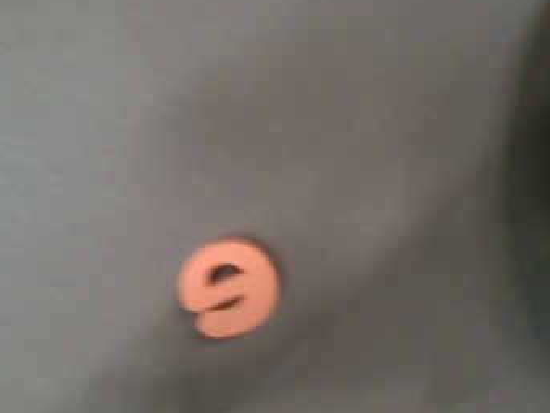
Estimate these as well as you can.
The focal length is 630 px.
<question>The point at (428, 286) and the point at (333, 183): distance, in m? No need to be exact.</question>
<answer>roughly 0.04 m</answer>
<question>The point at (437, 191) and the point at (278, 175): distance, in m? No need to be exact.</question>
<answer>roughly 0.04 m</answer>
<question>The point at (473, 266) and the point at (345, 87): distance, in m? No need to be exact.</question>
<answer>roughly 0.06 m</answer>
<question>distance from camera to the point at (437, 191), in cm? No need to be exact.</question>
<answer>roughly 17 cm</answer>
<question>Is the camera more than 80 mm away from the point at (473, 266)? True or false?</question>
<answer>true</answer>
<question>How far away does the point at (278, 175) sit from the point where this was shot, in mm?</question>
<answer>roughly 170 mm</answer>
